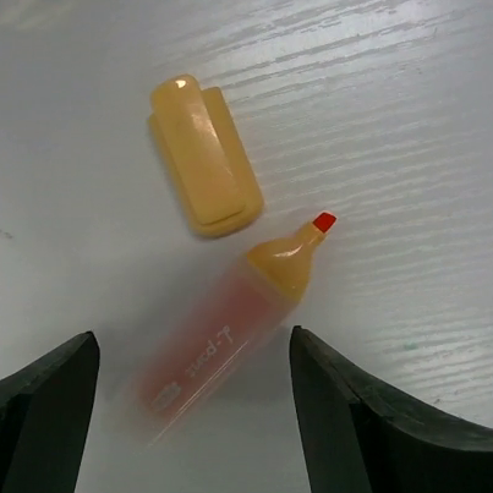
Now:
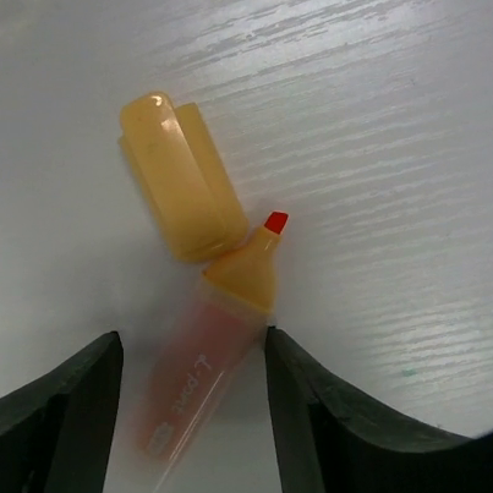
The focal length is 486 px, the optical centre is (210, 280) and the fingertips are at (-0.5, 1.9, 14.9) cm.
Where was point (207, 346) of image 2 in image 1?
[231, 319]
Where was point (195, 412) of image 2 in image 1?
[207, 379]
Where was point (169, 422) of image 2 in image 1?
[179, 383]
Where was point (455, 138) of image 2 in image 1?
[458, 125]
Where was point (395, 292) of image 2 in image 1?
[405, 289]
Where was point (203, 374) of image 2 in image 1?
[223, 345]
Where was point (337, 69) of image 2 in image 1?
[349, 57]
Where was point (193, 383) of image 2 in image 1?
[212, 351]
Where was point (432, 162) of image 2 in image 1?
[436, 146]
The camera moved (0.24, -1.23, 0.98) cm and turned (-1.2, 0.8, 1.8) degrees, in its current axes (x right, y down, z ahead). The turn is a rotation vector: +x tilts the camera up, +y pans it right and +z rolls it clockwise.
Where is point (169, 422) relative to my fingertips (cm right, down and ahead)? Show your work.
Match in image 1: (179, 383)
Lens distortion: small
With the camera's turn undone = (179, 383) rotated by (1.2, -0.8, -1.8) degrees = (175, 374)
Parallax in y = 374 - 422 = -48 px
Pixels from centre = 374 - 280 = 94 px
Depth = (focal length * move down - pixels from centre * move ahead) / parallax = (486 * (-1.23) - 94 * 0.98) / (-48) = (-597.78 - 92.12) / (-48) = -689.9 / (-48) = 14.4 cm
Right of the camera = (x - centre x) * depth / focal length = (169 - 210) * 14.4 / 486 = -1.2 cm
Down from the camera = (y - centre y) * depth / focal length = (422 - 280) * 14.4 / 486 = 4.2 cm
Offset = (right, down, depth) - fingertips = (-1.2, 4.2, 14.4) - (-0.5, 1.9, 14.9) = (-0.7, 2.3, -0.5) cm
Is that point where the fingertips would close? maybe
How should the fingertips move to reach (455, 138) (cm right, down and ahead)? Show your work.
Match in image 1: (458, 125)
Lens distortion: small
With the camera's turn undone = (458, 125) rotated by (1.2, -0.8, -1.8) degrees = (446, 107)
Parallax in y = 107 - 138 = -31 px
Pixels from centre = 107 - 280 = -173 px
Depth = (focal length * move down - pixels from centre * move ahead) / parallax = (486 * (-1.23) - (-173) * 0.98) / (-31) = (-597.78 - (-169.54)) / (-31) = -428.24 / (-31) = 13.8 cm
Right of the camera: about 7.1 cm
Down from the camera: about -4.1 cm
Offset = (right, down, depth) - fingertips = (7.1, -4.1, 13.8) - (-0.5, 1.9, 14.9) = (7.6, -6.0, -1.1) cm
Is that point where the fingertips would close? no
